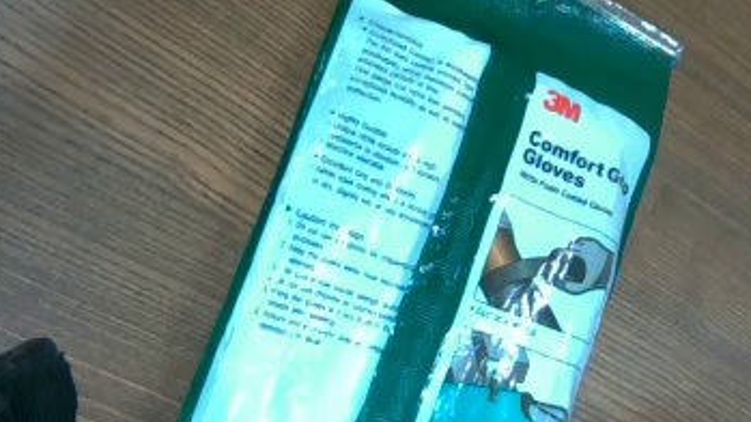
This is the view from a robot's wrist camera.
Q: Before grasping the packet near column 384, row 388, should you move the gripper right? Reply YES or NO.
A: NO
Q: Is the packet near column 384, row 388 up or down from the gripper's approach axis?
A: down
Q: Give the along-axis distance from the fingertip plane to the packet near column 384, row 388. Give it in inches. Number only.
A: 3.6
